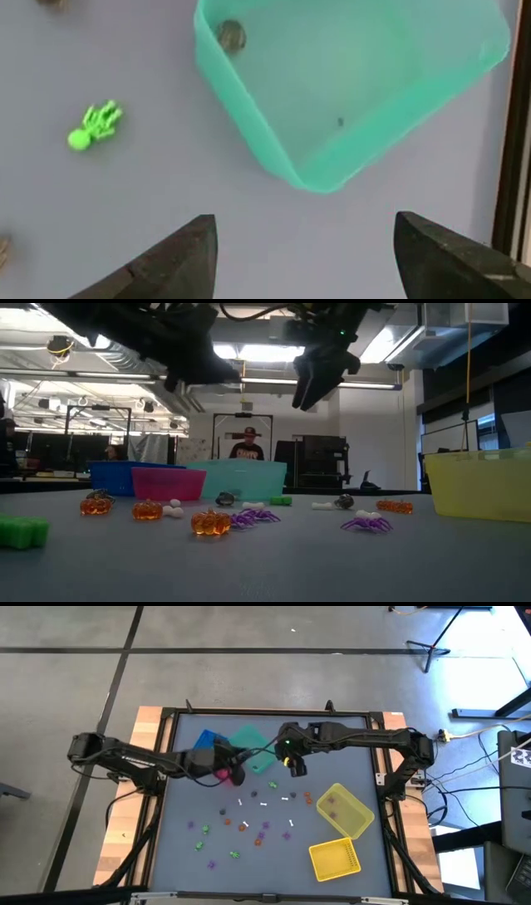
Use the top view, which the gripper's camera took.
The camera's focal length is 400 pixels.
(1) What translation, sideways and vertical only, points the jaws at the teal bin near column 352, row 60? Round it. Spell it out.
Solution: right: five centimetres, up: three centimetres
(2) How much more forward travel do the fingers need to be level with the teal bin near column 352, row 60? Round it. Spell it out.
Solution: twenty-one centimetres
